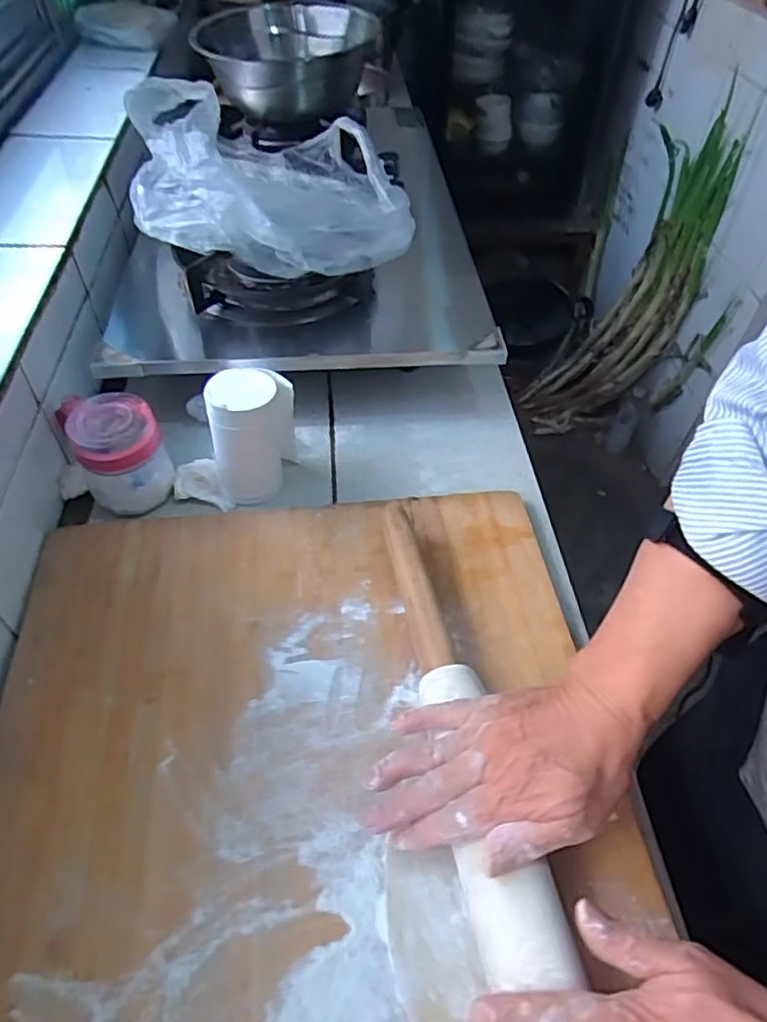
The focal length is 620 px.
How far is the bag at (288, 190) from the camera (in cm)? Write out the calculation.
Opposite edges: (143, 163), (415, 231)
Actual span: about 31.3 cm
Span in the image = sqrt((415 - 143)^2 + (231 - 163)^2) = 280 px
Distance = focal length * actual span / span in the image = 620 * 31.3 / 280 = 69.3 cm
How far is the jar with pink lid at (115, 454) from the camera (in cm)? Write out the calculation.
Opposite edges: (96, 395), (146, 513)
Actual span: about 12.7 cm
Span in the image = sqrt((146 - 96)^2 + (513 - 395)^2) = 128 px
Distance = focal length * actual span / span in the image = 620 * 12.7 / 128 = 61.5 cm
